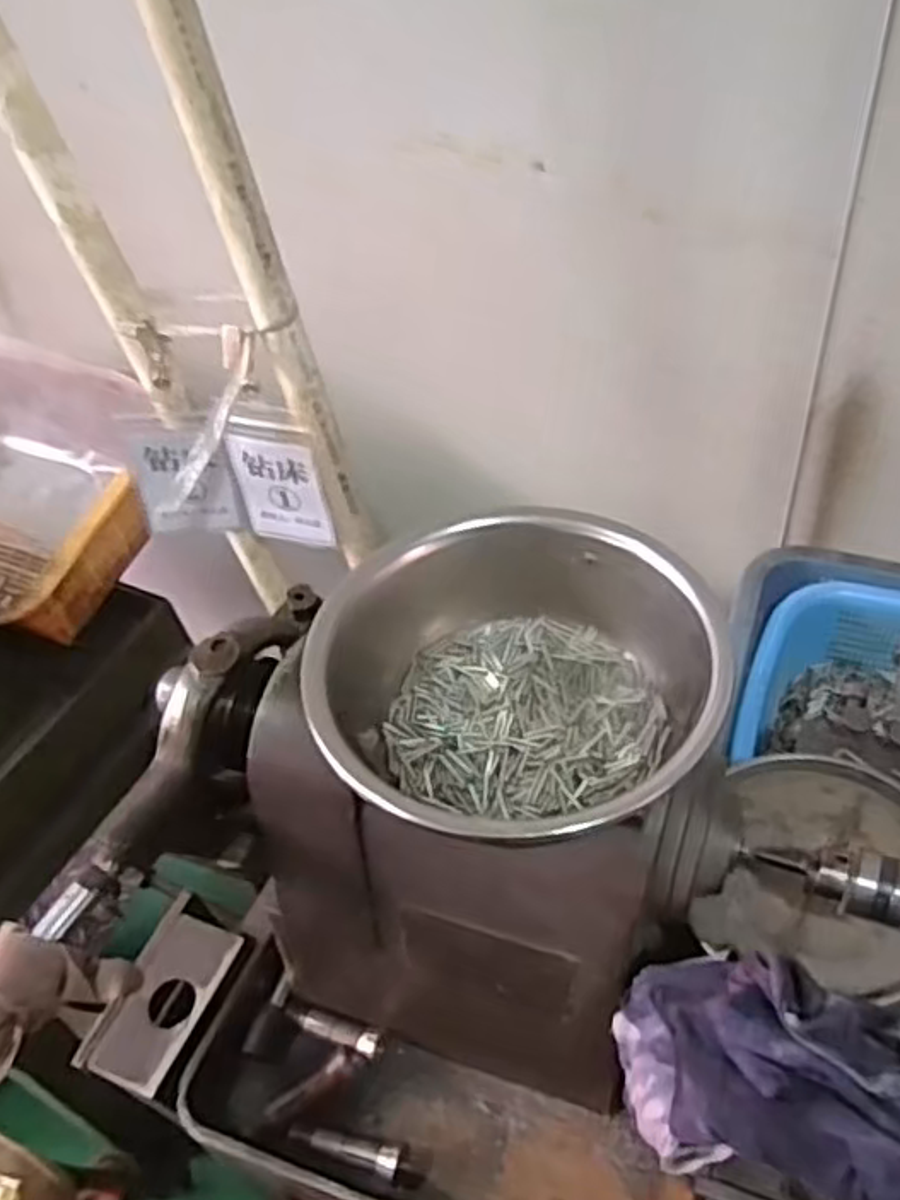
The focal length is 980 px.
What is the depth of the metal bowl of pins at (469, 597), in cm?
44.2
